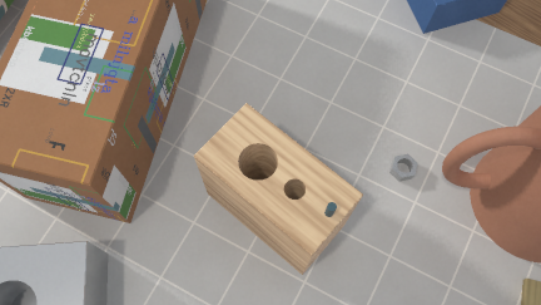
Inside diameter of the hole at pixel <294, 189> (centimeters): 1.2 centimetres
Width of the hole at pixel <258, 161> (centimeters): 2.2 centimetres
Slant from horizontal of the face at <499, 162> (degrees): 90°
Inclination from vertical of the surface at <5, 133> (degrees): 90°
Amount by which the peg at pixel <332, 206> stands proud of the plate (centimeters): 1.2 centimetres
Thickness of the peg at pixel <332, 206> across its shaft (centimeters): 0.5 centimetres
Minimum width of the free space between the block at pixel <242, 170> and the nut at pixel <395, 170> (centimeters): 5.1 centimetres
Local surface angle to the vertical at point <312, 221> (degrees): 90°
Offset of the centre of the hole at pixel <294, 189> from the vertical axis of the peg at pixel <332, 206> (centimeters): 2.2 centimetres
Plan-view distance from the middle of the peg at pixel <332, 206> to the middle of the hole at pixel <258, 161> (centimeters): 4.8 centimetres
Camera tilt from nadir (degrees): 23°
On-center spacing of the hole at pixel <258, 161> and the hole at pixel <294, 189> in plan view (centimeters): 2.6 centimetres
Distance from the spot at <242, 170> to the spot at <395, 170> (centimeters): 11.0 centimetres
